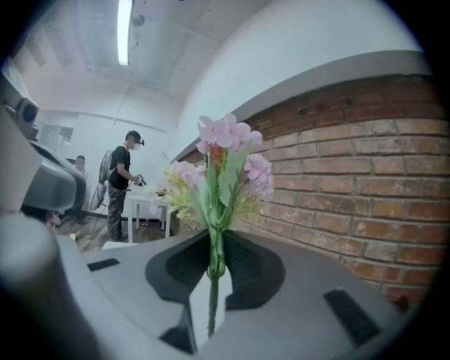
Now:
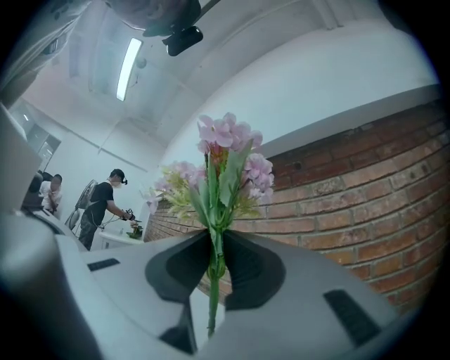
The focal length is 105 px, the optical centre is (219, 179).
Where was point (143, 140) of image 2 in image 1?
[157, 101]
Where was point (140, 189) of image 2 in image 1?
[162, 150]
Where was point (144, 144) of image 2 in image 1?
[159, 105]
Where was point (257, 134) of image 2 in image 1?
moved
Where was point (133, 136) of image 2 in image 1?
[145, 99]
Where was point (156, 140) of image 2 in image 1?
[171, 99]
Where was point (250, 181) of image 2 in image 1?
moved
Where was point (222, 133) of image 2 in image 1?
moved
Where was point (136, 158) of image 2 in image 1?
[153, 120]
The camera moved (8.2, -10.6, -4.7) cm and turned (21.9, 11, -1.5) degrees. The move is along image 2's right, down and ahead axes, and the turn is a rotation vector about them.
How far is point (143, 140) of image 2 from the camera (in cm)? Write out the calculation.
In image 1: (157, 101)
Lens distortion: too large to triangulate
Depth by eye ~ 228.1 cm
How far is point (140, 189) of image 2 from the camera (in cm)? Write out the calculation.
In image 1: (162, 150)
Lens distortion: too large to triangulate
Depth by eye ~ 200.6 cm
